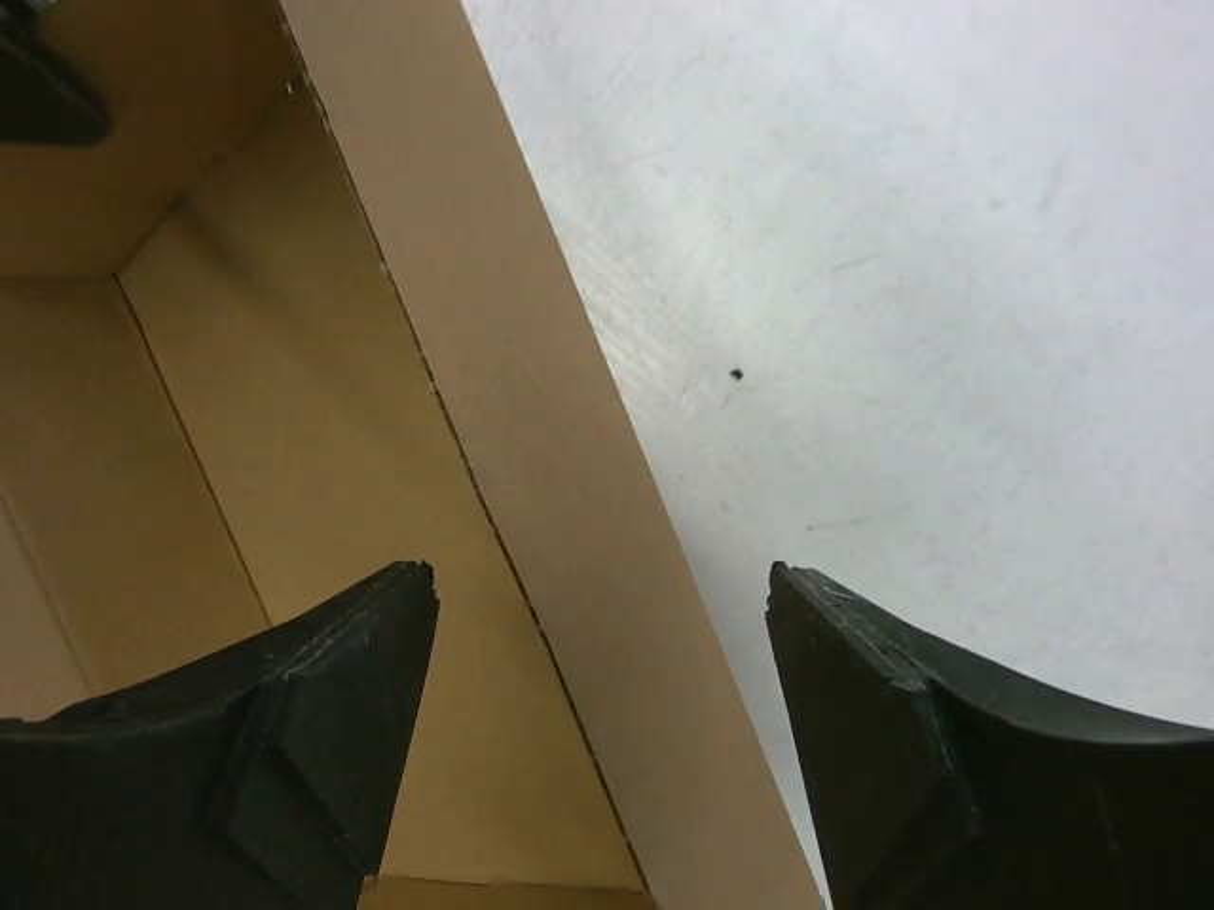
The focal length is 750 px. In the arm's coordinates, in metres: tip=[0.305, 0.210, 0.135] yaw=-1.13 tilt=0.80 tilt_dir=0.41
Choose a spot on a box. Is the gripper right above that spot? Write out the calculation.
Box: at (300, 361)
Spot straight below the gripper: (580, 477)
Error right in the picture ≈ -0.090 m
Error up in the picture ≈ 0.041 m
Picture right, in the arm's axes = (cos(yaw), sin(yaw)) = (cos(-1.13), sin(-1.13)) = (0.427, -0.904)
Picture up, in the arm's axes = (-sin(yaw), cos(yaw)) = (0.904, 0.427)
Move = error right × picture right + error up × picture up = -0.090 × (0.427, -0.904) + 0.041 × (0.904, 0.427) = (-0.001, 0.099) m
Target = tip + move = (0.305, 0.210) + (-0.001, 0.099) = (0.304, 0.309) m
Distance to move = √((-0.001)² + 0.099²) = 0.099 m
Lined up (within 0.02 m)? 0.099 ≥ 0.02, so no
